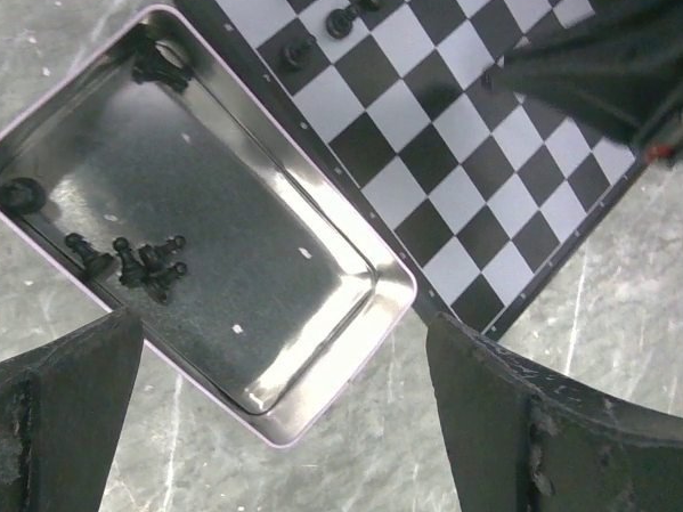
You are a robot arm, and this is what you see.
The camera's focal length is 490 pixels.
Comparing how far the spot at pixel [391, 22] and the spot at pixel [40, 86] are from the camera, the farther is the spot at pixel [391, 22].
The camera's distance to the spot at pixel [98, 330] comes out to 4.5 inches.
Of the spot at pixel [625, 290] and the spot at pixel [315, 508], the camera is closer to the spot at pixel [315, 508].
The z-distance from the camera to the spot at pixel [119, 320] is 5.0 inches.
